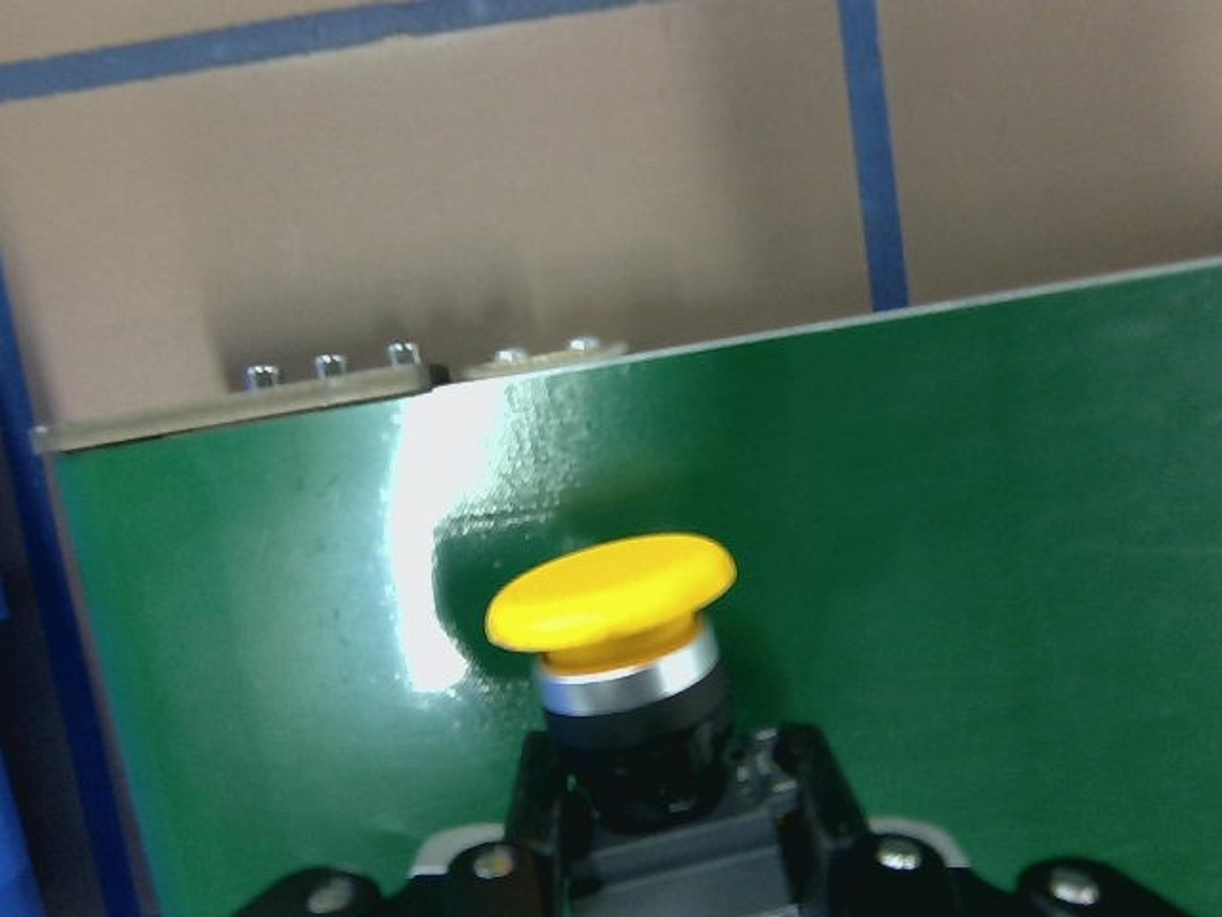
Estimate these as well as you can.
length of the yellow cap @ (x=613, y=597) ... 4 centimetres
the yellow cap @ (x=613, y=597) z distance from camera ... 14 centimetres
